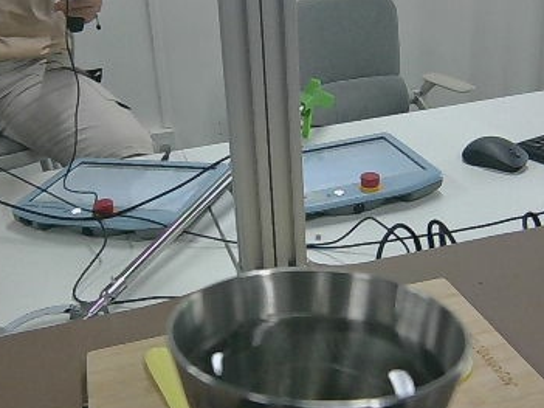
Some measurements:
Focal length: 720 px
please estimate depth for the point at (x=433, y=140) It's roughly 52.3 inches from the lens.
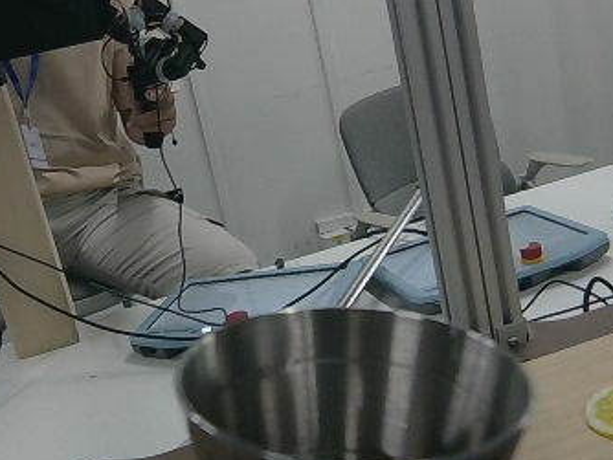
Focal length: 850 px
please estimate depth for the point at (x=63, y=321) It's roughly 49.3 inches from the lens.
